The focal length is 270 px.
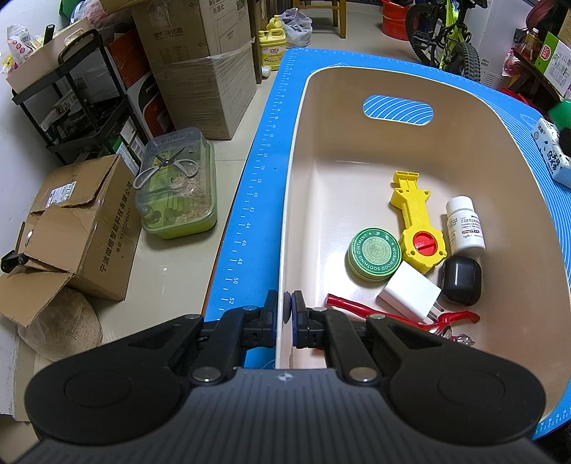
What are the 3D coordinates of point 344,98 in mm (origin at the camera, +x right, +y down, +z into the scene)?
(59, -136, 238)

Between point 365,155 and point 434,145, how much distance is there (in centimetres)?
8.5

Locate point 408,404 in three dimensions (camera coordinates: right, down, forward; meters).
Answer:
(0.027, 0.037, 0.045)

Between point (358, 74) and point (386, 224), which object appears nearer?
point (358, 74)

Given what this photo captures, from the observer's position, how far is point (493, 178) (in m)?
0.205

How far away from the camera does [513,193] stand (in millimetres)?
175

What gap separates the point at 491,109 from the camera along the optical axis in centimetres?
18.5

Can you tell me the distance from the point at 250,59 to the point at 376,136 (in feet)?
3.111

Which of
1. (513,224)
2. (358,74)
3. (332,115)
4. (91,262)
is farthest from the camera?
(91,262)

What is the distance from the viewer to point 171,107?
2.812ft

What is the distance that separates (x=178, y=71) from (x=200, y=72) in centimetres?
8.1

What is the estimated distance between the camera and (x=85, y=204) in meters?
0.571

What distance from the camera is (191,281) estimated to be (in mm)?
714

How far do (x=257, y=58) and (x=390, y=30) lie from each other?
127.6 cm

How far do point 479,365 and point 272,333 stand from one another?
7.5 cm

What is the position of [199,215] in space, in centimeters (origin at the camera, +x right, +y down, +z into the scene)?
(-24.4, -5.3, 72.7)

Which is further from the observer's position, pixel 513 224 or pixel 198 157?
pixel 198 157

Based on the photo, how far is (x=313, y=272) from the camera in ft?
0.768

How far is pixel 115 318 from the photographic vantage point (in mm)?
656

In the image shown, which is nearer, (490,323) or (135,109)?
(490,323)

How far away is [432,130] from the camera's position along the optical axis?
0.821ft

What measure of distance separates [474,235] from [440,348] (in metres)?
0.200

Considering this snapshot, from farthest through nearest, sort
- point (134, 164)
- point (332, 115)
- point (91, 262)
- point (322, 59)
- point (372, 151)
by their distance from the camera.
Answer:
1. point (134, 164)
2. point (91, 262)
3. point (322, 59)
4. point (372, 151)
5. point (332, 115)
